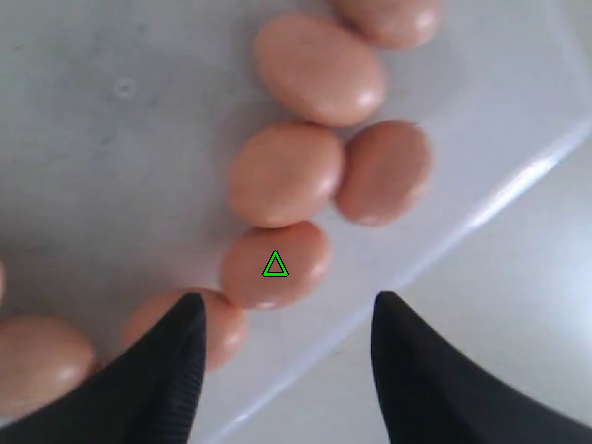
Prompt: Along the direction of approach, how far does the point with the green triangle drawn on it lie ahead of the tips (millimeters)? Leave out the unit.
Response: 79

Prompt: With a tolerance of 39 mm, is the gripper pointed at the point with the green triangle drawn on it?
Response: Yes

